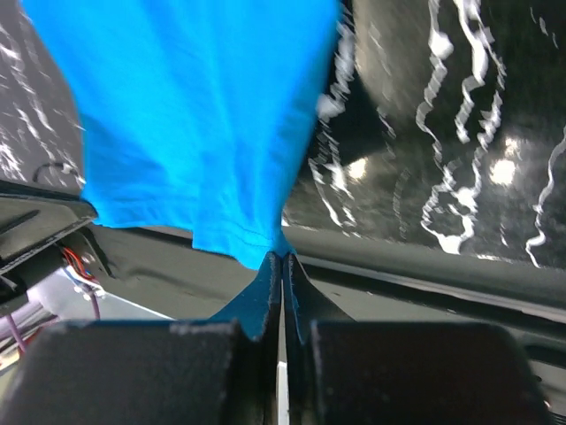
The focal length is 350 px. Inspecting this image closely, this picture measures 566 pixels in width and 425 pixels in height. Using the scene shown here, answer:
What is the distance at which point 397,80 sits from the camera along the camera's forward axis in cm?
15.0

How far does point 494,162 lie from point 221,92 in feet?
0.47

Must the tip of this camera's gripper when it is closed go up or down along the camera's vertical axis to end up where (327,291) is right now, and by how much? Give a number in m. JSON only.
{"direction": "down", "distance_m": 0.034}

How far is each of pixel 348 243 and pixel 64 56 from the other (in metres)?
0.23

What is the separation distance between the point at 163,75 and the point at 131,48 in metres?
0.03

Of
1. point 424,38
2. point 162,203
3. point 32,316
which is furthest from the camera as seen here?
point 32,316

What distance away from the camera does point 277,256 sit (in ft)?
0.46

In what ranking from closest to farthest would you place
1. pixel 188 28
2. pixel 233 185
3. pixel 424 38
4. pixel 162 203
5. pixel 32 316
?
pixel 424 38 → pixel 188 28 → pixel 233 185 → pixel 162 203 → pixel 32 316

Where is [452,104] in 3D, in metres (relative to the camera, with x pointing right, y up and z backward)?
(0.069, 0.047, -0.144)

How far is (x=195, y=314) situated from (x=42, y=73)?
10.23 inches

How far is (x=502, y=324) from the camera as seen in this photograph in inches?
7.55

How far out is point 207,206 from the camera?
0.800ft

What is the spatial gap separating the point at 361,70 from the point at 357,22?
0.063ft

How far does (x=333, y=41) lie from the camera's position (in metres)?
0.15

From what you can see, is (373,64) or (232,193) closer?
(373,64)

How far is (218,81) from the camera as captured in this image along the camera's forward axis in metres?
0.19

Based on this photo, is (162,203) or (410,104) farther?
(162,203)

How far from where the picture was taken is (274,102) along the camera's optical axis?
183 mm

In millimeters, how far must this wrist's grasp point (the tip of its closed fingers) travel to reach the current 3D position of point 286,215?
81

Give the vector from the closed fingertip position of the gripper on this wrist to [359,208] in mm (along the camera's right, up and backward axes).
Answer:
(43, 24, -47)

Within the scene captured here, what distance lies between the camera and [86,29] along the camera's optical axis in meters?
0.22

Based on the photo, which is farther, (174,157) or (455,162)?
(174,157)

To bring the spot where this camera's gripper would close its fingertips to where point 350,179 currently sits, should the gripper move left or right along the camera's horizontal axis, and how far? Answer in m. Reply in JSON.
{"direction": "right", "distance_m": 0.037}

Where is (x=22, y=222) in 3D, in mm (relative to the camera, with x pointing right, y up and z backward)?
(-187, -4, -243)

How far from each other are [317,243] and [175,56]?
5.59 inches

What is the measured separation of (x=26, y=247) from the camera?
24.8 cm

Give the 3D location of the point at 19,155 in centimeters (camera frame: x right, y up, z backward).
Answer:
(-30.0, 6.8, -38.4)
